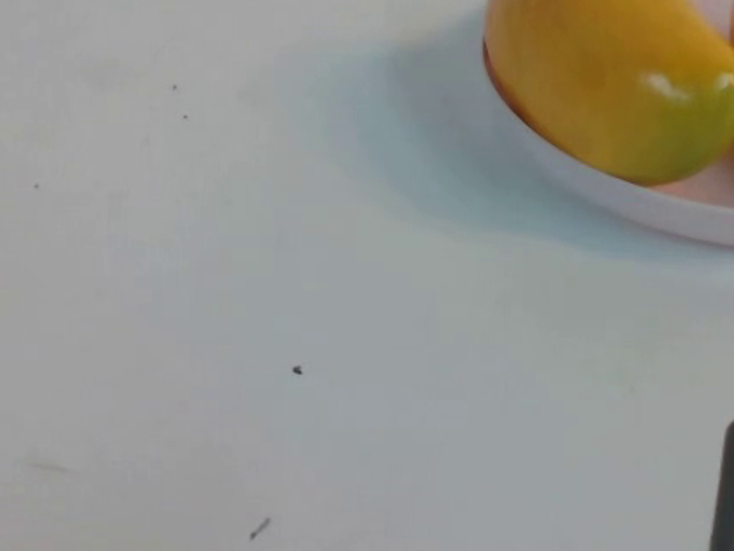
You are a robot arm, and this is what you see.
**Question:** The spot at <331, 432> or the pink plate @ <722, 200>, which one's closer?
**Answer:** The spot at <331, 432>, I think.

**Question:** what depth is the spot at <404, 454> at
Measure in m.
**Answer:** 0.265 metres, roughly.

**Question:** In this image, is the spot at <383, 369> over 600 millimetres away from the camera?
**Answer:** No

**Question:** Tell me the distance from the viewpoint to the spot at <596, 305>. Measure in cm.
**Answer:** The camera is 30.1 centimetres from the spot at <596, 305>.

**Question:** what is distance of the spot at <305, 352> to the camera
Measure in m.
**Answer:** About 0.292 metres.

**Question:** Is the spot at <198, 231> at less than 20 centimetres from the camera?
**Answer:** No

